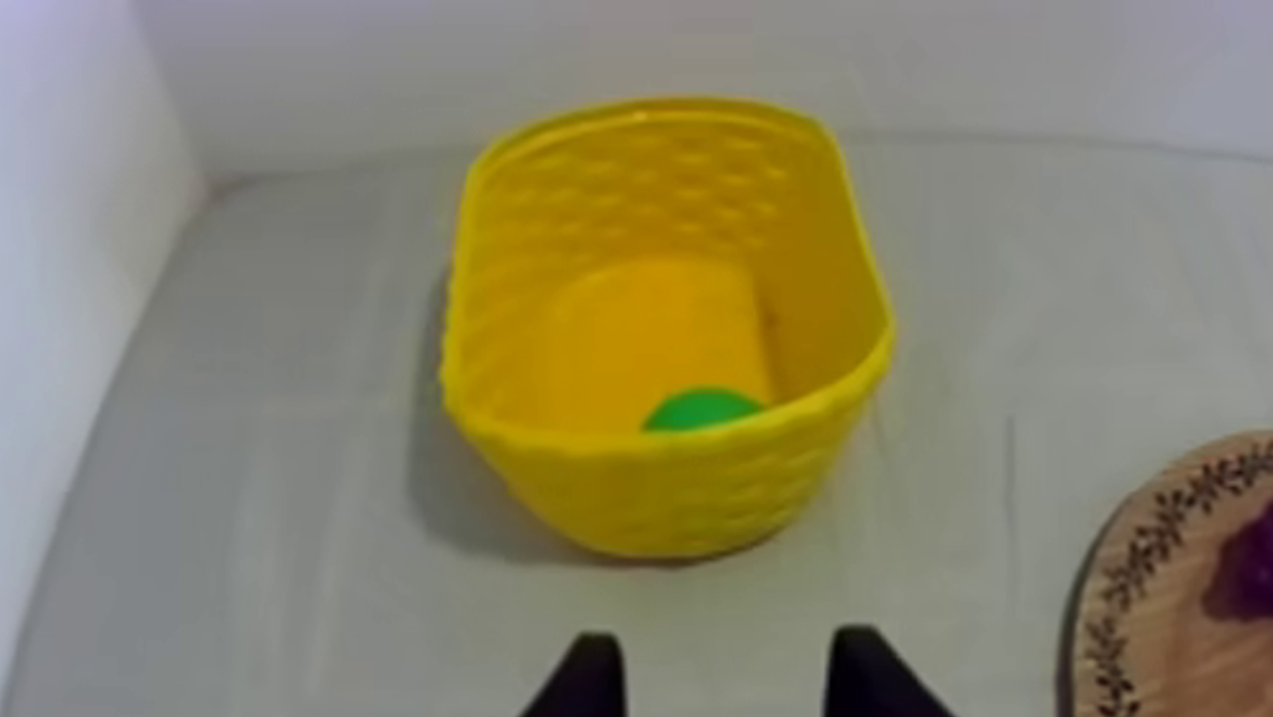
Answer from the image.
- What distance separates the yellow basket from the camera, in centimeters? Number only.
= 41.3
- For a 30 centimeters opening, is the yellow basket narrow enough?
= Yes
